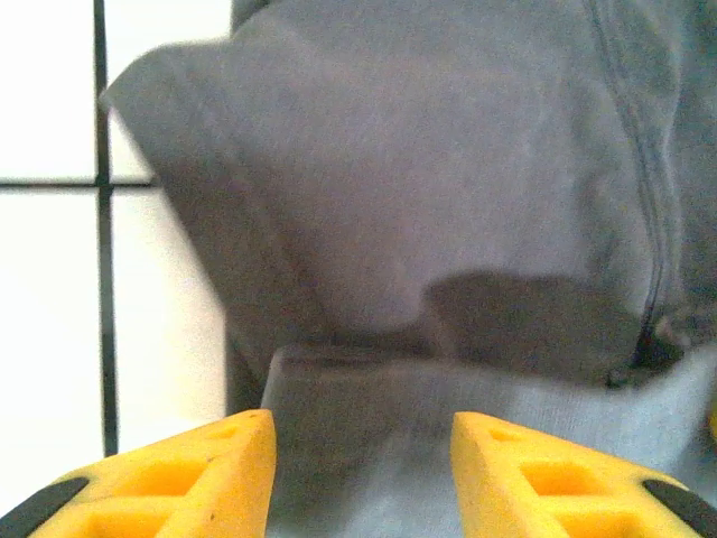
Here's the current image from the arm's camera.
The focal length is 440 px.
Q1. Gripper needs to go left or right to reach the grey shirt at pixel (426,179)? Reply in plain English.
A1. Measured against the claw, the grey shirt at pixel (426,179) lies right.

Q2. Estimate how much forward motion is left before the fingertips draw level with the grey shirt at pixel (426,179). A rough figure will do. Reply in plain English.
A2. To be level with the grey shirt at pixel (426,179), the gripper must still advance 8 centimeters.

